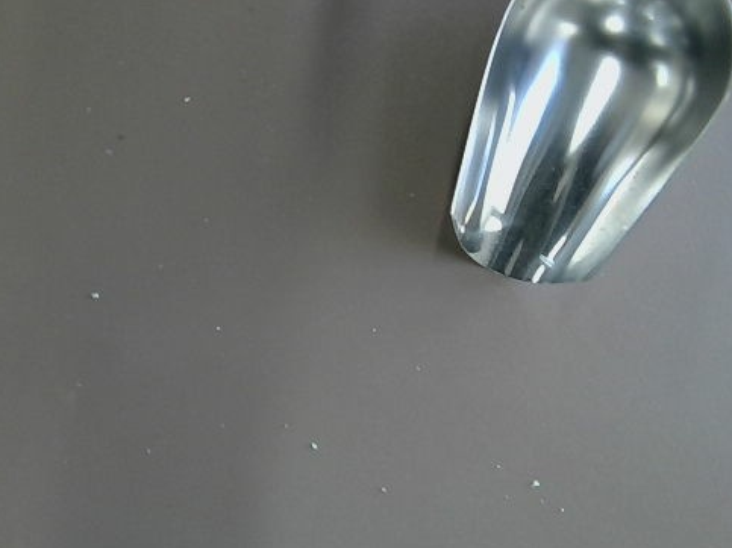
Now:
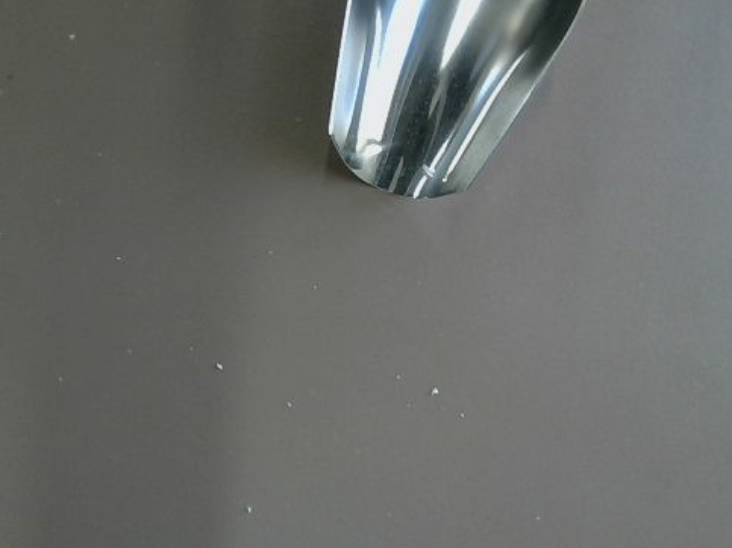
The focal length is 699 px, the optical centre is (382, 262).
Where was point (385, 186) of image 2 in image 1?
[500, 270]
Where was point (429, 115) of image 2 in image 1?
[553, 201]
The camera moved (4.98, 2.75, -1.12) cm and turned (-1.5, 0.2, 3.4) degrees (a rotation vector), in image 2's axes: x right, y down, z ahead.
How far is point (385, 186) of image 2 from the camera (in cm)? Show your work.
In image 1: (500, 270)
Lens distortion: small
Without the rotation = (500, 270) rotated by (1.5, -0.2, -3.4) degrees = (497, 245)
Shift in x = 497 − 385 = 112 px
Pixels from centre = 497 − 382 = 115 px
Depth = (focal length × move right − pixels from centre × move ahead) ÷ shift = (699 × 4.98 − 115 × (-1.12)) ÷ 112 = (3481.02 − (-128.8)) ÷ 112 = 3609.82 ÷ 112 = 32.2 cm
